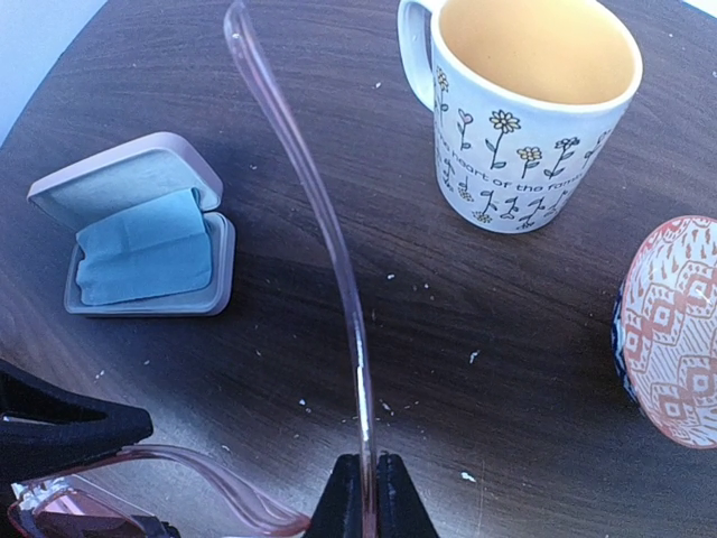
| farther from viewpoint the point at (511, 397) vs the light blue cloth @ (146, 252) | the light blue cloth @ (146, 252) |
